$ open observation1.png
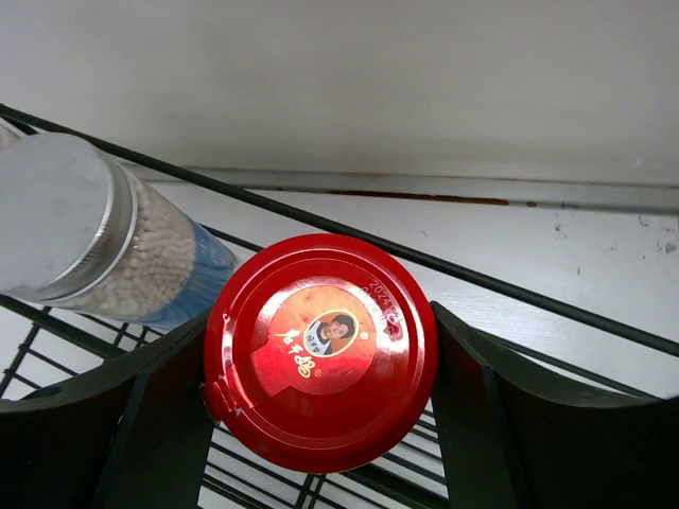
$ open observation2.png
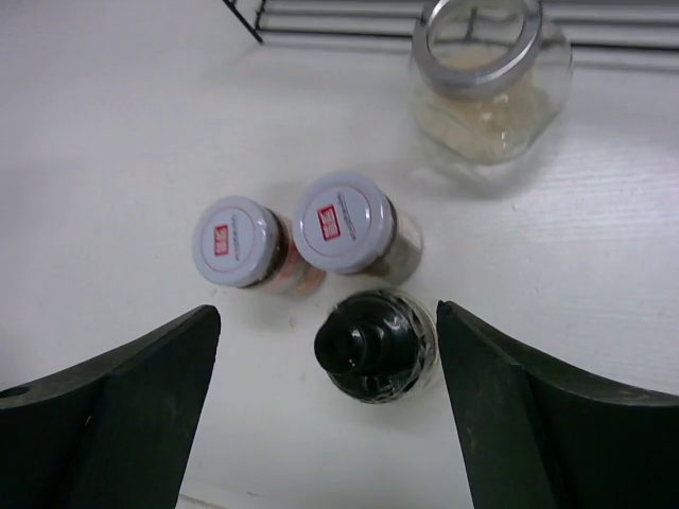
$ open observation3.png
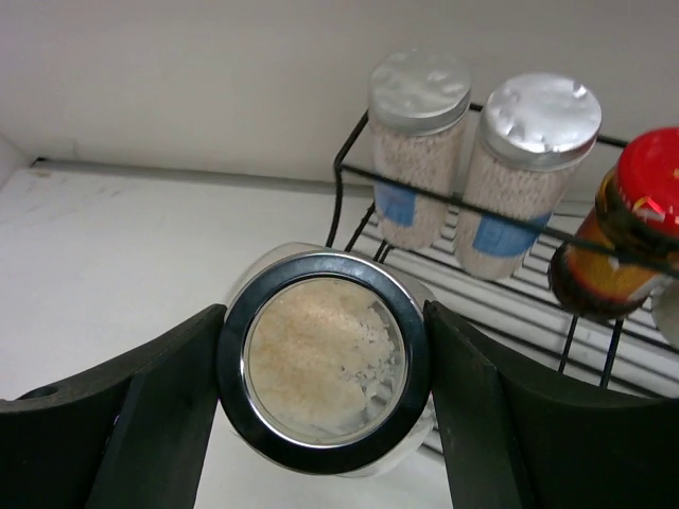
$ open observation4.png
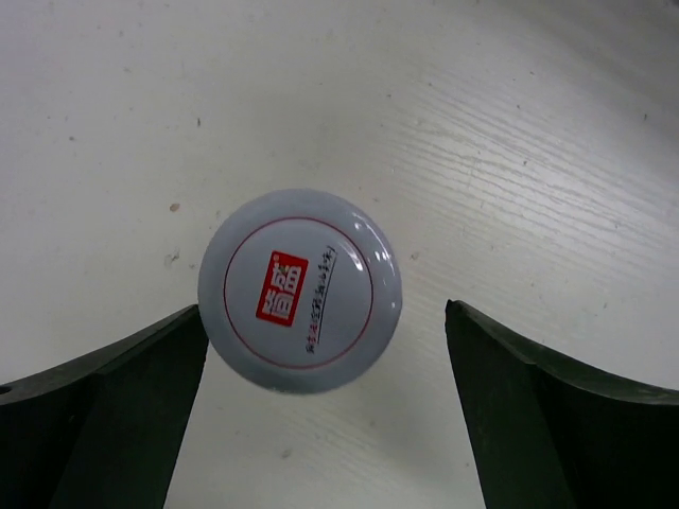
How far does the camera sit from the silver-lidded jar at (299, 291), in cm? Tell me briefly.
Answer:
Roughly 12.2 cm.
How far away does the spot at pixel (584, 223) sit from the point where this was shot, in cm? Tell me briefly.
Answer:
Somewhere near 20.6 cm.
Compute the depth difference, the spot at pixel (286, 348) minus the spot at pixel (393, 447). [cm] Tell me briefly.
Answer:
Something like -9.3 cm.
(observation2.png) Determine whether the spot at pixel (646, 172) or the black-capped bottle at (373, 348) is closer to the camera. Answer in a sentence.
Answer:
I'd say the black-capped bottle at (373, 348).
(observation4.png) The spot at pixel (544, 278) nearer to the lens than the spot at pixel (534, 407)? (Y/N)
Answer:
N
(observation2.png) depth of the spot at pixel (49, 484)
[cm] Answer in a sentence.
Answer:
Its depth is about 6.6 cm.
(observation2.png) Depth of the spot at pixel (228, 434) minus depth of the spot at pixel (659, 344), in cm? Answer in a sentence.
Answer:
Depth difference is 10.7 cm.
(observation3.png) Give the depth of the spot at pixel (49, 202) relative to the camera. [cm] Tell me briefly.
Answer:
Roughly 62.4 cm.
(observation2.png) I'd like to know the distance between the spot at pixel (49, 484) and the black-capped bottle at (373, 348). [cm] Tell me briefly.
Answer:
14.0 cm or so.
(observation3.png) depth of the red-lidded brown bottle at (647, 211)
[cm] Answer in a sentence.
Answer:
Its depth is about 20.0 cm.
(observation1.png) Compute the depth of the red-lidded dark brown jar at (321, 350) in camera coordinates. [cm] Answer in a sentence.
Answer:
I'd say 10.8 cm.
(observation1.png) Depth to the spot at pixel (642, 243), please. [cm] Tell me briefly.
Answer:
Around 40.7 cm.
